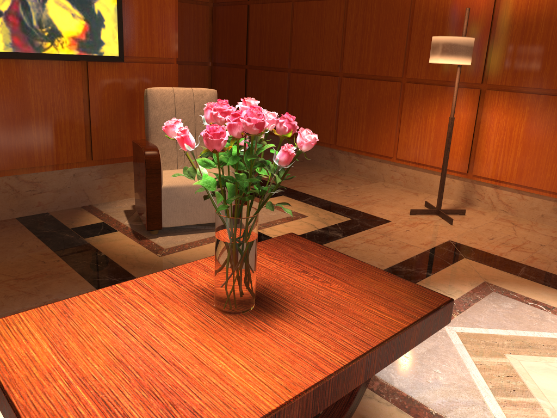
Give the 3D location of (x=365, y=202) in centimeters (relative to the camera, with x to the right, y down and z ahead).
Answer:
(78, 12, 435)

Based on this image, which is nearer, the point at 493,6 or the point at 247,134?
the point at 247,134

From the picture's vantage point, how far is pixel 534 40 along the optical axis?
3821 millimetres

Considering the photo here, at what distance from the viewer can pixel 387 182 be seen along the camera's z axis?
5.10 meters

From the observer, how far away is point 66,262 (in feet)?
9.32

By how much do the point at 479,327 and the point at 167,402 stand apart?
1855 mm

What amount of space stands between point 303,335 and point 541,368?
1392mm

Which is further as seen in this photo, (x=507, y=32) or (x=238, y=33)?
(x=238, y=33)

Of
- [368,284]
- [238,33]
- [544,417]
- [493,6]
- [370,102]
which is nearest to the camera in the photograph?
[368,284]

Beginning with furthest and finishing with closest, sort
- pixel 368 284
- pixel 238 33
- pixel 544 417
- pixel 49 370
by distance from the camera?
pixel 238 33 → pixel 544 417 → pixel 368 284 → pixel 49 370

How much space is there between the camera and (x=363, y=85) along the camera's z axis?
16.6 ft

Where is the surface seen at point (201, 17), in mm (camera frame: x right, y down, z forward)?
(-1058, -2363, 6625)

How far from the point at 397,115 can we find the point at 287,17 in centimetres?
191

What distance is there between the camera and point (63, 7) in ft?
10.9

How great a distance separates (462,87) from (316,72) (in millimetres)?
1763

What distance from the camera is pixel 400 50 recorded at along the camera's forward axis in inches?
185

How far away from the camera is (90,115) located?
12.1 ft

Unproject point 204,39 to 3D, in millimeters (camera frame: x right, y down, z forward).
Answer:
(-1031, -2101, 6743)

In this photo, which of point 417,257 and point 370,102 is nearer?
point 417,257

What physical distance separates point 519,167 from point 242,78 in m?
3.72

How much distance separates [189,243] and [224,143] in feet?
7.28

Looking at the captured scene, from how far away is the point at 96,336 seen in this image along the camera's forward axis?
3.99 feet

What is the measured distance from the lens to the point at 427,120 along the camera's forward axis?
459 centimetres
